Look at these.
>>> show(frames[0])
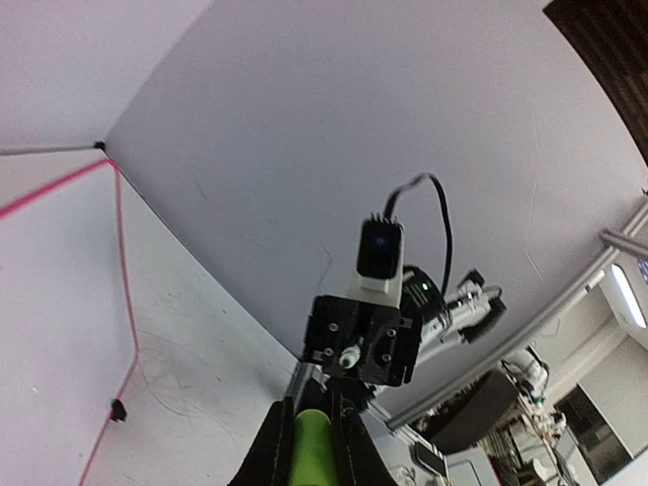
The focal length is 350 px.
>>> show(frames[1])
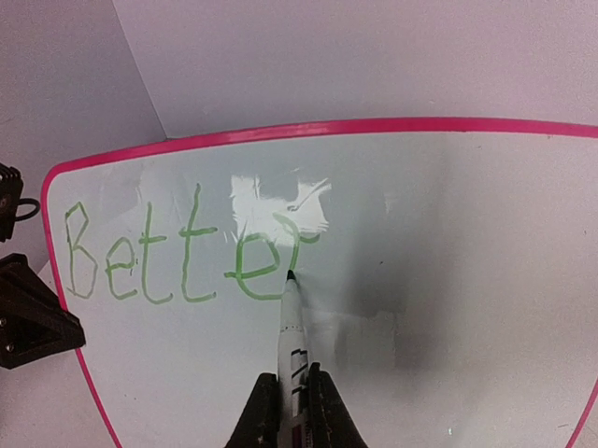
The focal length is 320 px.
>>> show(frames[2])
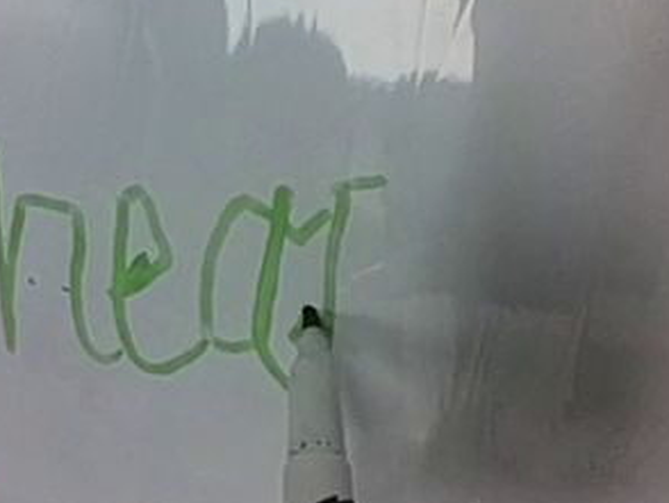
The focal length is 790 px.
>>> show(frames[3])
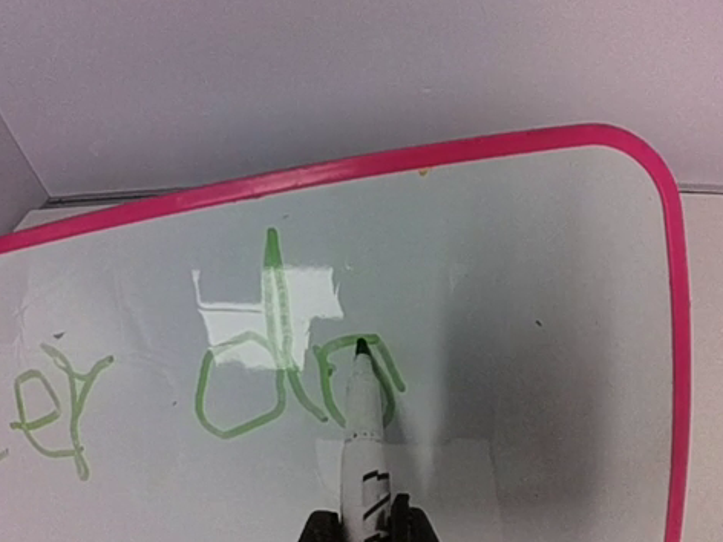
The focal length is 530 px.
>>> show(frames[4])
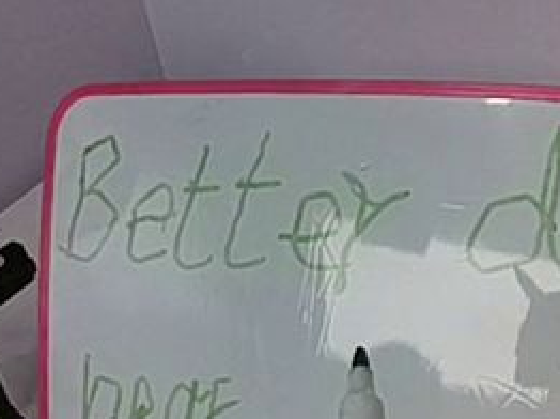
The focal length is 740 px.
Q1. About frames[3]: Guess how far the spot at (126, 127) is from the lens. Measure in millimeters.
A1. 624

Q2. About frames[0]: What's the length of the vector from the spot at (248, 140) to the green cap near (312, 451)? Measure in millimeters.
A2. 710

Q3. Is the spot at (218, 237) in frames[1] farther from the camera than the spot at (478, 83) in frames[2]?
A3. Yes

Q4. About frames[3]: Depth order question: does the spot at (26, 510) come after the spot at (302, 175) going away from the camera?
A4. Yes

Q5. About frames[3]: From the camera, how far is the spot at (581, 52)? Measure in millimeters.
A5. 417

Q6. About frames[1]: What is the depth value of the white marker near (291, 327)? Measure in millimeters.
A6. 115

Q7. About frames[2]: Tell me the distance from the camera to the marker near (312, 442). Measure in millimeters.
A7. 111

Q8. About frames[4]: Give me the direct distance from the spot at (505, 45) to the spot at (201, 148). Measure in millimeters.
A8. 444

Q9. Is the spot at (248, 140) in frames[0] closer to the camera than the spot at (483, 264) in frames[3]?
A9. No

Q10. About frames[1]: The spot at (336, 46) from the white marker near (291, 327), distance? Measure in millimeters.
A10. 467

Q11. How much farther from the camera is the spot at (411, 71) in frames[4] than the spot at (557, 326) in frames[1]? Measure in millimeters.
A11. 627

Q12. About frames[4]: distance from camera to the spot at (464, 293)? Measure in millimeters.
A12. 269

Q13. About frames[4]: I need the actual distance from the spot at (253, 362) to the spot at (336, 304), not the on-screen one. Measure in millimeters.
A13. 45

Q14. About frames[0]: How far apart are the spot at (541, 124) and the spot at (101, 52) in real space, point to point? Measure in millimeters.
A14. 912

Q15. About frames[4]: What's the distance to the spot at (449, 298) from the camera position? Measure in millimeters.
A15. 272

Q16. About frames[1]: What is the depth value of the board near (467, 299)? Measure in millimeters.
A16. 133

